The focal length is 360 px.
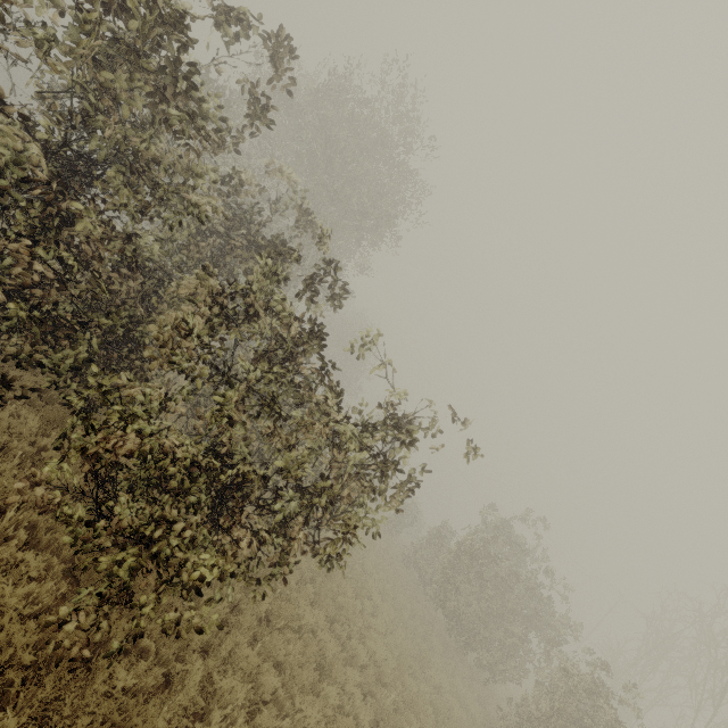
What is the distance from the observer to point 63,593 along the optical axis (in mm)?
5211

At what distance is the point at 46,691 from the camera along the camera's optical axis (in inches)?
144

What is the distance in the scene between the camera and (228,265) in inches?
328

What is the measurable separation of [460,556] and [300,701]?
12280mm

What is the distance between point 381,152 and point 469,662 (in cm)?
2593

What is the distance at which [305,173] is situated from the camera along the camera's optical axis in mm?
21188

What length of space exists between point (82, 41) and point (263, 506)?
19.0 feet

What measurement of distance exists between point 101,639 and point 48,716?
94 centimetres

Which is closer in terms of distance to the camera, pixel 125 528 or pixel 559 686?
pixel 125 528

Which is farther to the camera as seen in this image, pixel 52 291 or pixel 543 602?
pixel 543 602

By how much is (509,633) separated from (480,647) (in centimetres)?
140

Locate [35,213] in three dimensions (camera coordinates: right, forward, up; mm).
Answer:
(-4328, 4801, 1988)

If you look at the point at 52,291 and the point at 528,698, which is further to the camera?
the point at 528,698

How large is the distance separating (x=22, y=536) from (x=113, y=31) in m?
6.76

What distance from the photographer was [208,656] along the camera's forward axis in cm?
607

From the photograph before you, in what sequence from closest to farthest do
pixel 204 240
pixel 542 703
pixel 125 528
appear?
pixel 125 528
pixel 204 240
pixel 542 703

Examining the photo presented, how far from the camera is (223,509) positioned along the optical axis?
5410 millimetres

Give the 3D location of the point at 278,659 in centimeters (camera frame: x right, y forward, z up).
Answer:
(-174, 739, -599)

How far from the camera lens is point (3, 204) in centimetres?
464

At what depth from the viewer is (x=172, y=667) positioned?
5504 millimetres

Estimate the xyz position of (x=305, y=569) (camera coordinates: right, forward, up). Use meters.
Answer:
(-1.84, 11.45, -6.46)

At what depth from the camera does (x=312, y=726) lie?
6652mm

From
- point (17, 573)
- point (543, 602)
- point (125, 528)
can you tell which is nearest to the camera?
point (125, 528)
